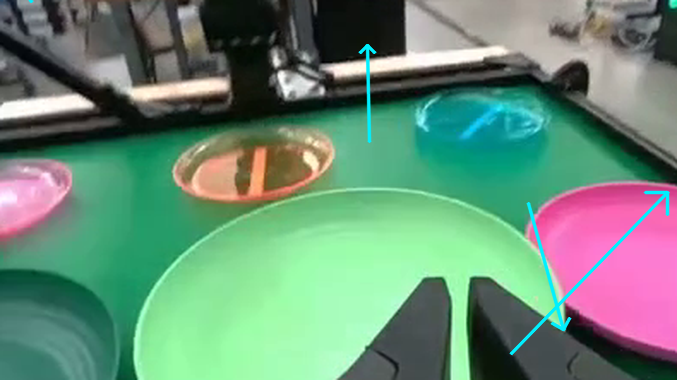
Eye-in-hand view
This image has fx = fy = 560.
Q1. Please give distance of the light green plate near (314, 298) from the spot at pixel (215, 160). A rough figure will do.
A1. 26 centimeters

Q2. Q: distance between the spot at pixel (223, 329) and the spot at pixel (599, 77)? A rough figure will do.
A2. 310 centimeters

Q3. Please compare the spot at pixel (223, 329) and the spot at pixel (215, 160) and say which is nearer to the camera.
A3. The spot at pixel (223, 329)

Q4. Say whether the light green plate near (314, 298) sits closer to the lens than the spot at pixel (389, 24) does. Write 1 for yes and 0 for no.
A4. 1

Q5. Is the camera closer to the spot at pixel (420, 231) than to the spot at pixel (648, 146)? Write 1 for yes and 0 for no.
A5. 1

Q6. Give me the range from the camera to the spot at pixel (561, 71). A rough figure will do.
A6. 67 centimeters

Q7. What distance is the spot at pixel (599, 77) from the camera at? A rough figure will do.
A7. 296 centimeters

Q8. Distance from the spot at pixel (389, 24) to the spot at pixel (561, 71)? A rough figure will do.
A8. 200 centimeters

